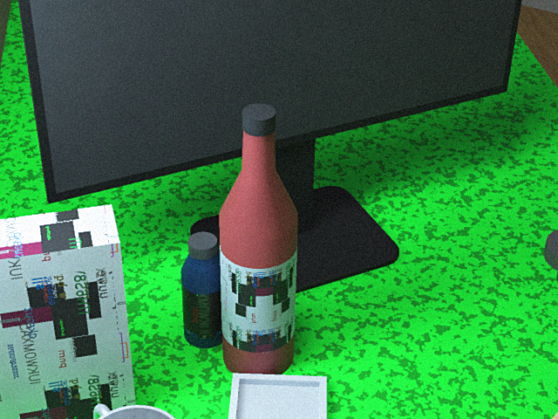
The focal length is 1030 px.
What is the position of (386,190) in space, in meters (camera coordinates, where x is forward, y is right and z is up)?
(1.355, 0.142, 0.025)

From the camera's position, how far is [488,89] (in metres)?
1.254

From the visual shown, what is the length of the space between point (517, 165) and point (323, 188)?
27.9 cm

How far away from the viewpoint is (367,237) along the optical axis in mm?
1255

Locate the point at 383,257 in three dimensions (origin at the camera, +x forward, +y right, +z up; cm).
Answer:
(122.5, 12.4, -5.7)

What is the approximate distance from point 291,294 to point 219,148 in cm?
19.4

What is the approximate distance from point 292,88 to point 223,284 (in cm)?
23.9

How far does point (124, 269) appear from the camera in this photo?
1216mm

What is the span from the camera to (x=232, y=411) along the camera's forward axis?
102.1cm

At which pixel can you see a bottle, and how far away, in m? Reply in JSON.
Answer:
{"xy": [201, 291], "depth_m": 1.062}

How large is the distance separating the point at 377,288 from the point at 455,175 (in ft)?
0.871

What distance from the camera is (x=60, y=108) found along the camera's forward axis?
1.010 metres

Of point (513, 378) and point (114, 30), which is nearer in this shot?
point (114, 30)

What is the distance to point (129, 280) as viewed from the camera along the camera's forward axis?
3.934 ft

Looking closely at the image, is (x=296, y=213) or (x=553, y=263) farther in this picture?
(x=553, y=263)

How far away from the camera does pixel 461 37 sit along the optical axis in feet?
3.901

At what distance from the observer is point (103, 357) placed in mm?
976

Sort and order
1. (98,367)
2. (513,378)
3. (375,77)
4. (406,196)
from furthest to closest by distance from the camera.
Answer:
1. (406,196)
2. (375,77)
3. (513,378)
4. (98,367)
